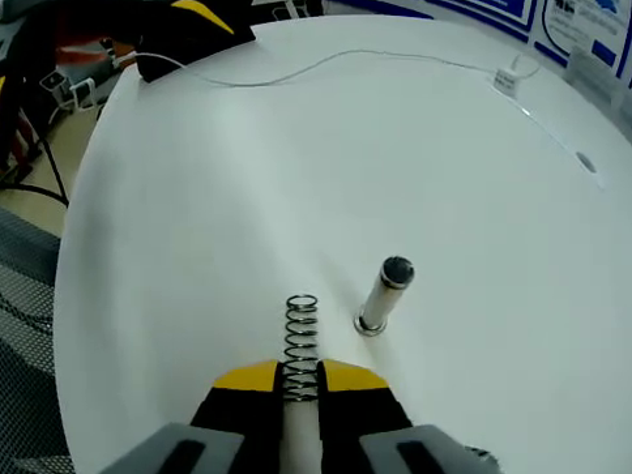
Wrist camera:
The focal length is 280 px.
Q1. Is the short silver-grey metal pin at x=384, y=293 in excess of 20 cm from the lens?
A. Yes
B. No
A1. B

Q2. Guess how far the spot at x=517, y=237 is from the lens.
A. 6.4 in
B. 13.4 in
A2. A

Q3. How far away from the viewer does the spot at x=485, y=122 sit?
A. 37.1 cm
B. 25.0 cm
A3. B

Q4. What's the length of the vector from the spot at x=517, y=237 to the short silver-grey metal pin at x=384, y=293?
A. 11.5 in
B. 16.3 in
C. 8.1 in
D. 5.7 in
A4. D

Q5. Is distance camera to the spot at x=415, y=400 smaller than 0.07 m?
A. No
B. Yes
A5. A

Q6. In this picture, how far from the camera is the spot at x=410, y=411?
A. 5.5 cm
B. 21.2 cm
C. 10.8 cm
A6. C

